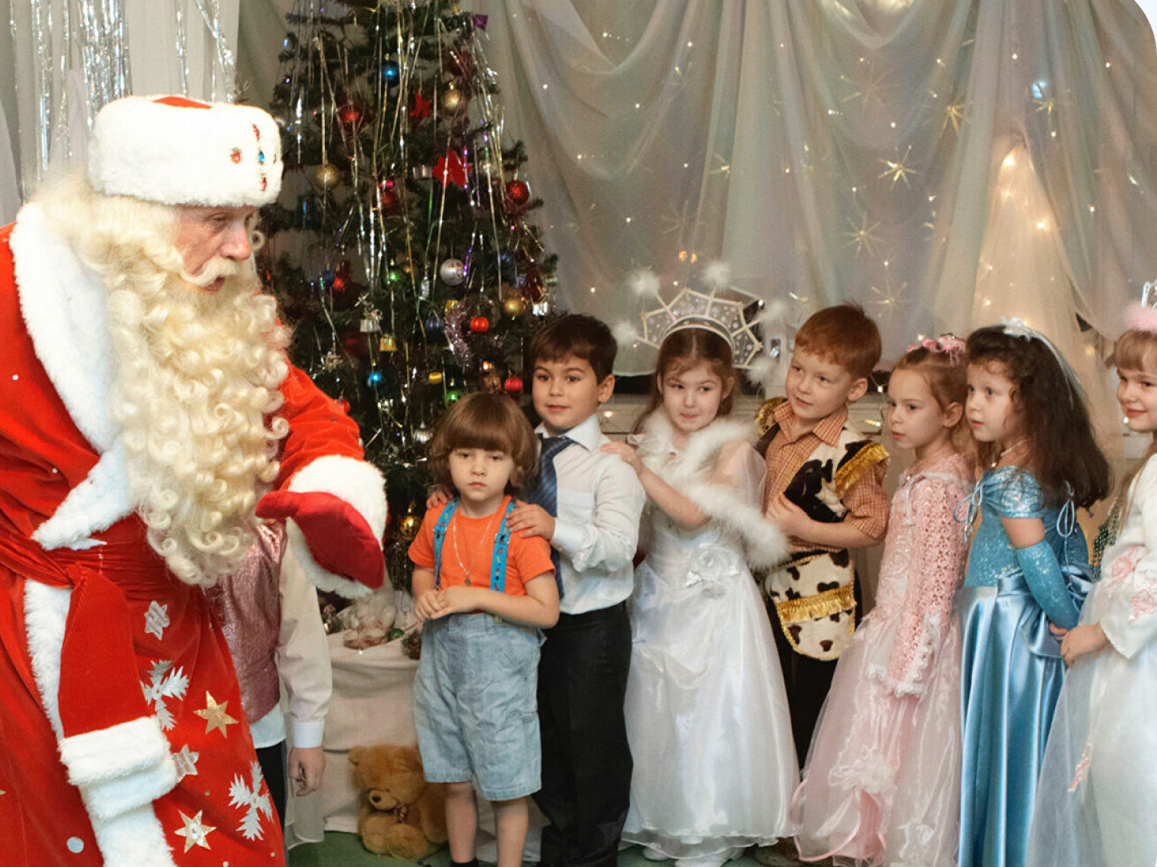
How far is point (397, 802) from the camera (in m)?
3.47
